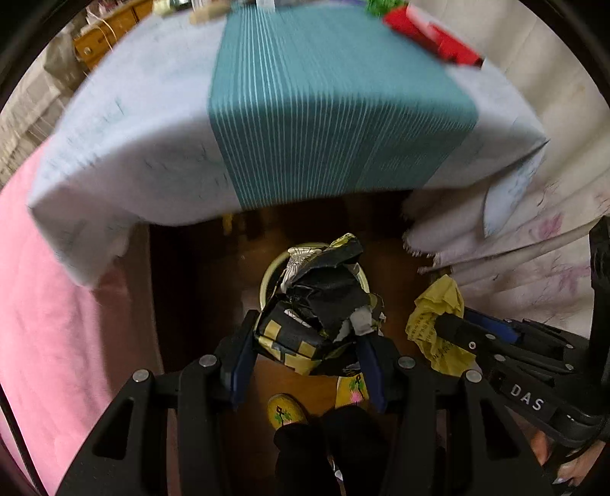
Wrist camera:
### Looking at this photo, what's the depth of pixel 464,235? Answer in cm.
47.7 centimetres.

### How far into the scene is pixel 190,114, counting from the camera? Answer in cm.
12.2 centimetres.

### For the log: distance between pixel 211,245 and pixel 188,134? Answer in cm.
69.4 centimetres.

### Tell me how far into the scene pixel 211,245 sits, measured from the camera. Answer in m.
0.779 metres.

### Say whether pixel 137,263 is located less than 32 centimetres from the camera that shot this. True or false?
False.

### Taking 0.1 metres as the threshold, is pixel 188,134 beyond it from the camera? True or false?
True.

